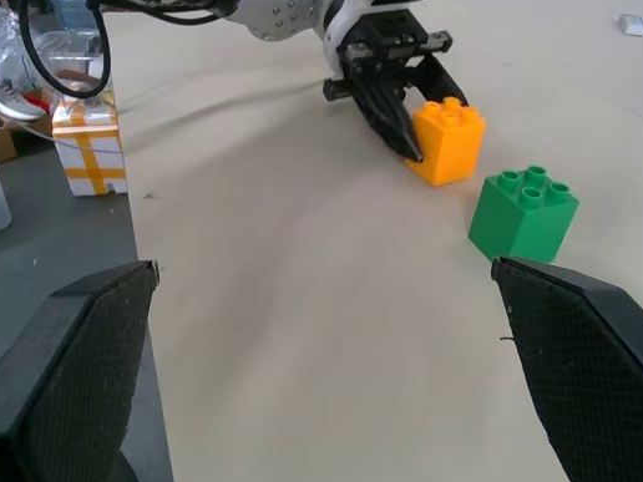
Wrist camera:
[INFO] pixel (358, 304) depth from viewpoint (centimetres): 22.6
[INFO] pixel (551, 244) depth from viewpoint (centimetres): 25.1
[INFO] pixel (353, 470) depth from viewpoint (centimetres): 16.7
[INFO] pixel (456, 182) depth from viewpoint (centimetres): 30.8
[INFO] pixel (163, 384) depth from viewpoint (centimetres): 19.1
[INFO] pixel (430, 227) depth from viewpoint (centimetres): 27.2
